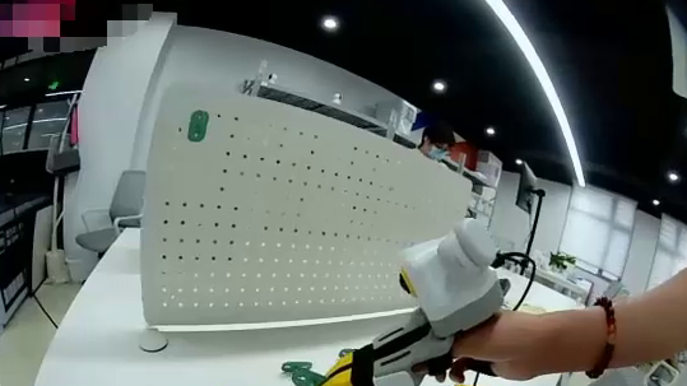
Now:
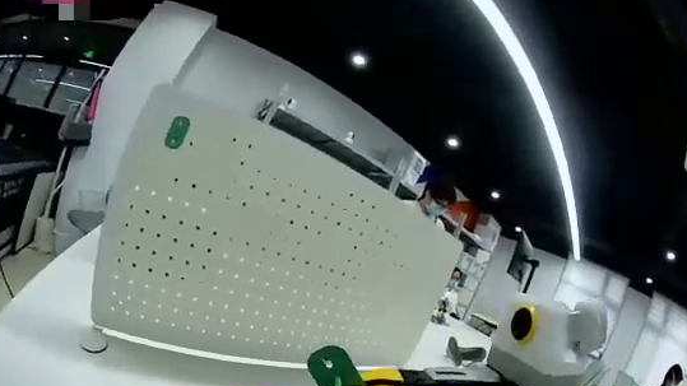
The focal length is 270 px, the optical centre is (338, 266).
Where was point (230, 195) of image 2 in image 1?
[260, 173]
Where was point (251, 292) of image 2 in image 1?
[294, 257]
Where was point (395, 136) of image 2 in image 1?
[382, 90]
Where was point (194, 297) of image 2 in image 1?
[242, 274]
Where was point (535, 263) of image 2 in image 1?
[542, 192]
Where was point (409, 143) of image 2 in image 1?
[396, 94]
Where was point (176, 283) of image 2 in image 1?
[223, 265]
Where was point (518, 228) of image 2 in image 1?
[518, 161]
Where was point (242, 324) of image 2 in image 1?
[290, 288]
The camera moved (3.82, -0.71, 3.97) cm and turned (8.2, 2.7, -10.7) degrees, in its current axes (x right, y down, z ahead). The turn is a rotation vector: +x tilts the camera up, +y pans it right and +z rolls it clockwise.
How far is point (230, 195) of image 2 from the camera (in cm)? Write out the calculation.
Match in image 1: (260, 173)
Lens distortion: too large to triangulate
Estimated depth: about 33.8 cm
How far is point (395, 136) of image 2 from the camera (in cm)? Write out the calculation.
Match in image 1: (382, 90)
Lens distortion: too large to triangulate
Estimated depth: about 333.7 cm
